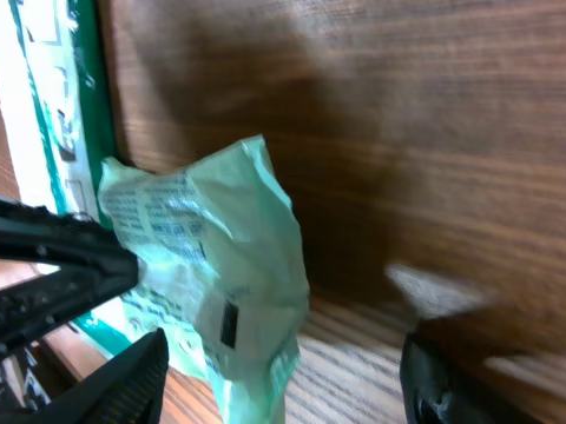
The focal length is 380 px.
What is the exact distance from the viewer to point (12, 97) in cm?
21.6

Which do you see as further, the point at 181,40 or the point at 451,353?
the point at 181,40

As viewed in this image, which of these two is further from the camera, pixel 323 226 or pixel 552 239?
pixel 323 226

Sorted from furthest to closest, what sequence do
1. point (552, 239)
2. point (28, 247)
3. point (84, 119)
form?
point (84, 119)
point (28, 247)
point (552, 239)

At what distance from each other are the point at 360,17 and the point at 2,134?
0.346 m

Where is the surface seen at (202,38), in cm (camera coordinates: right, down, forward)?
(-2.5, -5.4, 11.8)

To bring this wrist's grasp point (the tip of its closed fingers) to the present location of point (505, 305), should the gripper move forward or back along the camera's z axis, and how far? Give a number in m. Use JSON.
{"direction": "back", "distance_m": 0.017}

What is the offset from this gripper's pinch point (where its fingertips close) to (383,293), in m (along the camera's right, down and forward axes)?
(0.026, -0.014, 0.003)

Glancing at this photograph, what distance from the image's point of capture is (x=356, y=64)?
0.086 metres

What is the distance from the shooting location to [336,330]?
11.3 cm

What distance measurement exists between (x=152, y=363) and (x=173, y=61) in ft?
0.320

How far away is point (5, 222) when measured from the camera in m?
0.118

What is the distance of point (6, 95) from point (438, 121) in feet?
0.805

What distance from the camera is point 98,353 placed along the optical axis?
0.999ft

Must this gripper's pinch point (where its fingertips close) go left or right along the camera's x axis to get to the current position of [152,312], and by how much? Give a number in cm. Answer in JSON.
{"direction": "left", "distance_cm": 4.7}

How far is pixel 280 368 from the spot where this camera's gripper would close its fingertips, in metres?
0.007

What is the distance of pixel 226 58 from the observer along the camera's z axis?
0.113 meters

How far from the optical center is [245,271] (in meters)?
0.091

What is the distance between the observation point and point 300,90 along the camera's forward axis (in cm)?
9.8

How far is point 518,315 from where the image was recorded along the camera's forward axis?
0.251 ft

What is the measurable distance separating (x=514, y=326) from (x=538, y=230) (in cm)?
2.2

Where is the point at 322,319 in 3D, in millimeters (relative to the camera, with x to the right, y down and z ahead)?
(12, 33, 116)

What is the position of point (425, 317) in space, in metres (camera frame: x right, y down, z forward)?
(0.034, 0.025, 0.091)

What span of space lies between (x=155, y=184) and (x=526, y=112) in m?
0.087

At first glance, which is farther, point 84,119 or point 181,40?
point 84,119

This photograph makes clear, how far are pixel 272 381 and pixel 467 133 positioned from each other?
0.241 feet

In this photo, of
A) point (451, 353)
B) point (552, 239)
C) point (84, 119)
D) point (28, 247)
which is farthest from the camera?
point (84, 119)
